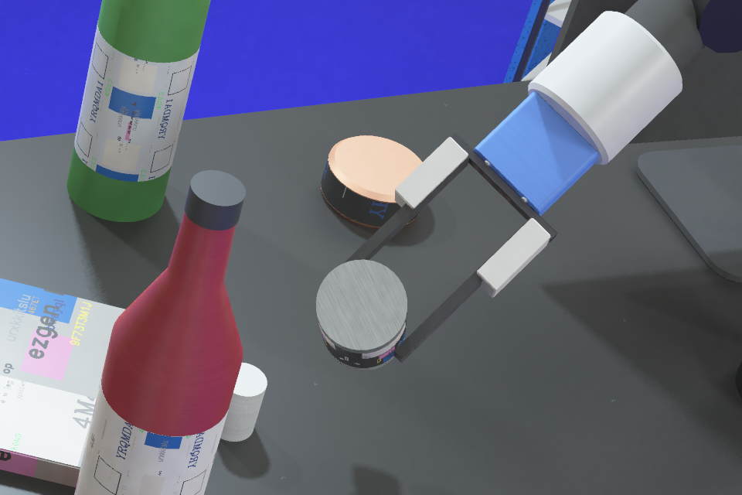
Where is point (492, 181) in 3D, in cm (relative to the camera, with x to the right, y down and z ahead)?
(7.9, -4.3, 121.2)

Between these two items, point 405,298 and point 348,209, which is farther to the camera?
point 348,209

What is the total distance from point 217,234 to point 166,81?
14.87 inches

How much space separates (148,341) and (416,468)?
13.02 inches

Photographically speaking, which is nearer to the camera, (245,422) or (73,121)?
(245,422)

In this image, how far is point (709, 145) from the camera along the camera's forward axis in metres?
1.721

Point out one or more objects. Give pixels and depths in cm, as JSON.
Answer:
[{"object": "bottle", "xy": [362, 314], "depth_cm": 112.7}]

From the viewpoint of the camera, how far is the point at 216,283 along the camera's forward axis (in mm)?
1014

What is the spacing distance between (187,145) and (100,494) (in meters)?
0.482

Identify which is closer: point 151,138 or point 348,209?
point 151,138

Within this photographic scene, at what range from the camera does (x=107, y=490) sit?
108.7cm

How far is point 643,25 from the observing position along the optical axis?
1211mm

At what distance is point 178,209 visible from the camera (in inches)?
57.08

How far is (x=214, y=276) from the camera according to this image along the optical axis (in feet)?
3.311

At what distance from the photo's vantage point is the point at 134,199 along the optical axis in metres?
1.409

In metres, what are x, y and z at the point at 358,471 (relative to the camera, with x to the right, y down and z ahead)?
(-0.009, 0.154, 1.281)

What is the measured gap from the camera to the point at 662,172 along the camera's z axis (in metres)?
1.646

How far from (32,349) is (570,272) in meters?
0.470
